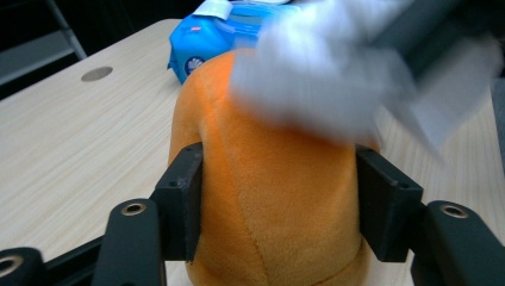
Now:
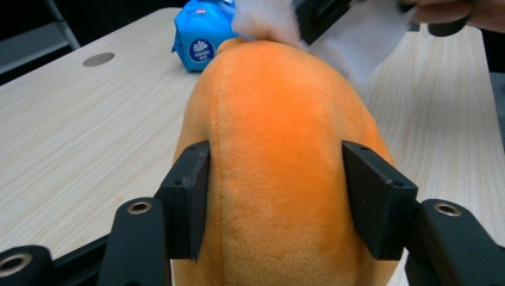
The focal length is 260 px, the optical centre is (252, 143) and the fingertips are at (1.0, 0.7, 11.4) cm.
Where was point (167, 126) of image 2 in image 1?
[160, 147]
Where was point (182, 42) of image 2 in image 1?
[177, 59]
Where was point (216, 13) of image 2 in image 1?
[210, 30]
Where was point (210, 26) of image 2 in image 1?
[204, 44]
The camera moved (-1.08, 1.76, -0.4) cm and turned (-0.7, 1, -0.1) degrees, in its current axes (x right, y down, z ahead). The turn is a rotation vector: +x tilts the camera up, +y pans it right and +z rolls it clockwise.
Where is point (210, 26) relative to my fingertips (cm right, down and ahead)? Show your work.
Same point in image 1: (204, 44)
Lens distortion: small
Corrected for the turn = (204, 44) rotated by (0.7, -1, 0.1) degrees = (199, 40)
Shift in y = 40 - 26 = 14 px
Pixels from centre = 40 - 143 = -103 px
Depth = (focal length * move down - pixels from centre * move ahead) / shift = (260 * 1.76 - (-103) * (-0.4)) / 14 = (457.6 - 41.2) / 14 = 416.4 / 14 = 29.7 cm
Right of the camera = (x - centre x) * depth / focal length = (210 - 252) * 29.7 / 260 = -4.8 cm
Down from the camera = (y - centre y) * depth / focal length = (26 - 143) * 29.7 / 260 = -13.4 cm
Offset = (right, down, depth) - fingertips = (-4.8, -13.4, 29.7) - (1.0, 0.7, 11.4) = (-5.8, -14.1, 18.3) cm
Between the fingers? no
